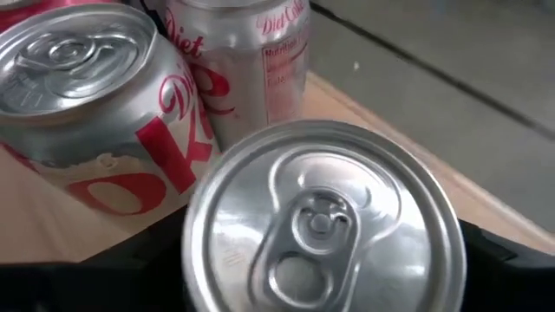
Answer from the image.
If the silver can at (x=323, y=232) and the silver-topped can at (x=105, y=126) were packed into a tray keeping their left-to-right order from the photo, which end would the silver-topped can at (x=105, y=126) go in, left or right?
1. right
2. left

2.

Is it wrong to say that the silver-topped can at (x=105, y=126) sits right of the silver can at (x=323, y=232) from the camera's point of view?
1. no
2. yes

2.

